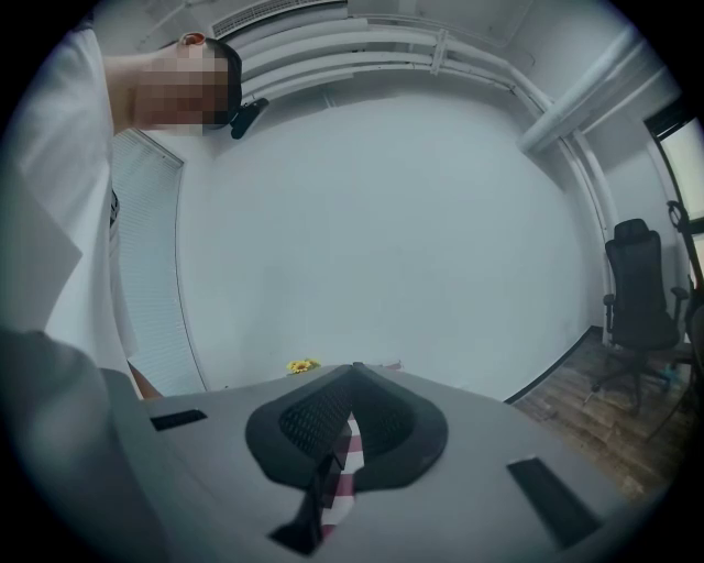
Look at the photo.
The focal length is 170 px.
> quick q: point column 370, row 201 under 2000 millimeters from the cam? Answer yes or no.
Yes.
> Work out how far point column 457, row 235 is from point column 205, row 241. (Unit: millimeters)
1475 millimeters.
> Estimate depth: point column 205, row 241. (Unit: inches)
31.9 inches.
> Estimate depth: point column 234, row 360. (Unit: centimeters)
80.6 centimeters.
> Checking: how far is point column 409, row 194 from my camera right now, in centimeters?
81.2 centimeters.
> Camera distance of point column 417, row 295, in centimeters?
81.1 centimeters.
